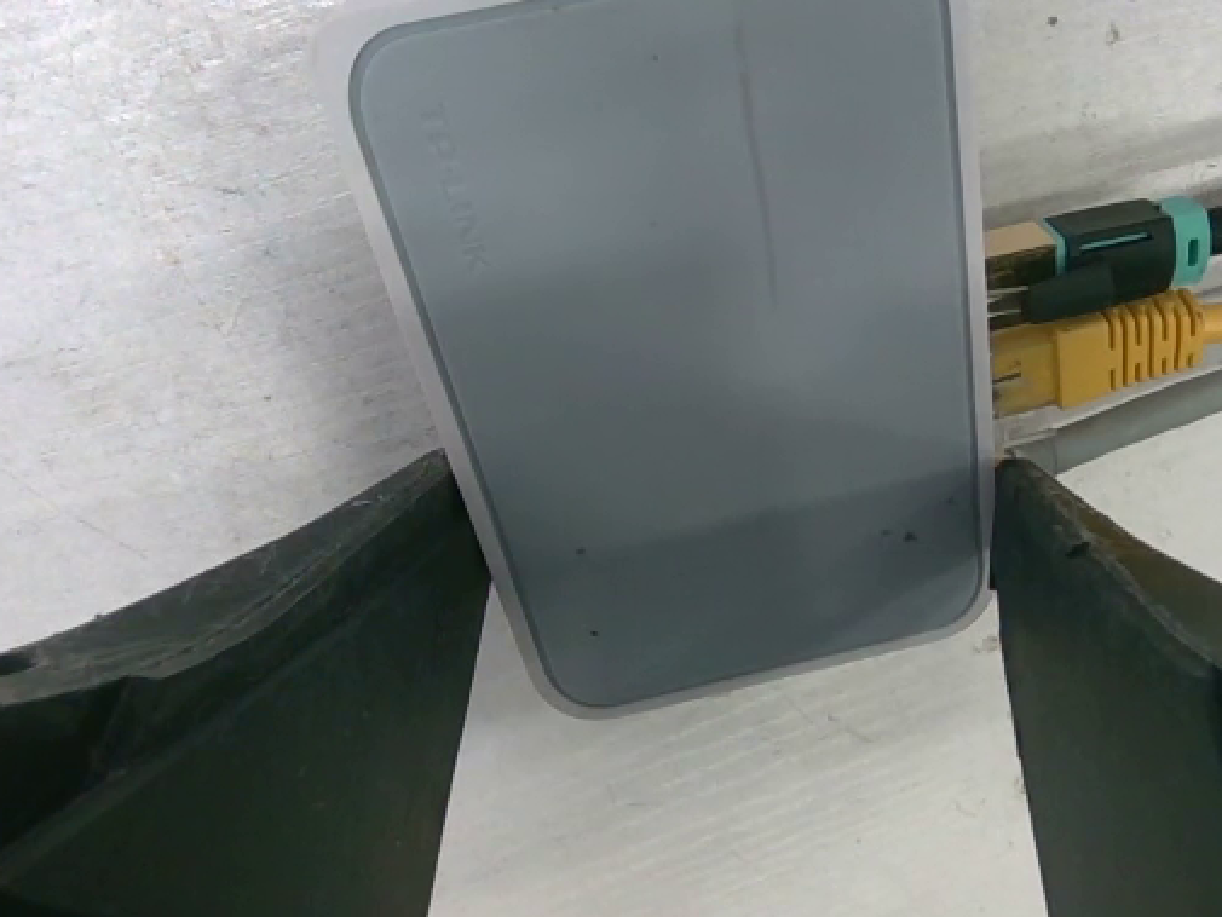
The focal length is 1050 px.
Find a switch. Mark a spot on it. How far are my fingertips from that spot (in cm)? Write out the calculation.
Where the fingertips would meet: pixel (734, 476), depth ~ 14.9 cm
Switch: pixel (683, 296), depth ~ 12.1 cm
Forward = object depth - fingertip depth = 12.1 - 14.9 = -2.8 cm
Right of the fingertips ~ -0.5 cm
Down from the fingertips ~ -2.4 cm
Total distance = sqrt(forward**2 + right**2 + down**2) = sqrt((-2.8)**2 + (-0.5)**2 + (-2.4)**2) = 3.7 cm
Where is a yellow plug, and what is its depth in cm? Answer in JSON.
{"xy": [1107, 344], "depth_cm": 14.4}
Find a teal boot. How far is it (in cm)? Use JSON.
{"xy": [1107, 248], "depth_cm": 14.0}
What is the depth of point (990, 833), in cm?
20.6
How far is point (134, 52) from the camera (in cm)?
13.3
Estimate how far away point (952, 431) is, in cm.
13.7
